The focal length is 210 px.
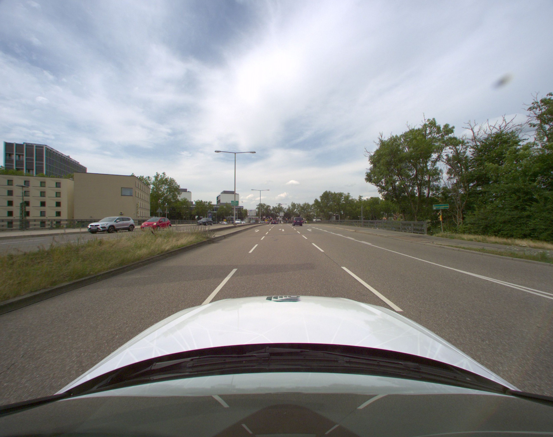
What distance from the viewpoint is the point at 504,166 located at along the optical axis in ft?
43.0

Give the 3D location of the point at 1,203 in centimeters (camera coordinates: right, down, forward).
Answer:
(-7423, -367, 5501)

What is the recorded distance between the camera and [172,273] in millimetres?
6088

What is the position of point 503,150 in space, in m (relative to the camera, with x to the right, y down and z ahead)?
(15.64, -4.60, 14.50)

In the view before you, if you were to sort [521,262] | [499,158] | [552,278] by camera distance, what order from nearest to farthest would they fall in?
[552,278]
[521,262]
[499,158]

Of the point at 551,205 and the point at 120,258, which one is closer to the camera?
the point at 120,258

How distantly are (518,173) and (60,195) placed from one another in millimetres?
91260

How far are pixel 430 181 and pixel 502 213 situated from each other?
288 inches

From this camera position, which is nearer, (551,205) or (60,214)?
(551,205)

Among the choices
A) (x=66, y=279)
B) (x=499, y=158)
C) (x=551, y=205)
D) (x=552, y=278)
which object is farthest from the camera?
(x=499, y=158)

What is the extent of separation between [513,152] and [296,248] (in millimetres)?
17693

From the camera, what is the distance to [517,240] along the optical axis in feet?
38.8

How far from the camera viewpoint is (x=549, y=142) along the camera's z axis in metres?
12.2

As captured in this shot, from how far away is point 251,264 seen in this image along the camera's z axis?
6997 millimetres

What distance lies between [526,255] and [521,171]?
25.0ft

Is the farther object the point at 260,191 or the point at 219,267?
the point at 260,191

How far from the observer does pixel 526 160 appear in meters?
12.1

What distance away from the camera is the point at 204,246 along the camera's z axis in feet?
38.8

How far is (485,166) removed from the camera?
14645mm

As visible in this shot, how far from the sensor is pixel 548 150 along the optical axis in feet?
37.4

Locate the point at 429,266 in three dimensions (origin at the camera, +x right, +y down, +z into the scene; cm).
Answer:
(477, 155, 662)

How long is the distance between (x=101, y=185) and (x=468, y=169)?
73127 mm

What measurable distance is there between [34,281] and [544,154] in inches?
882
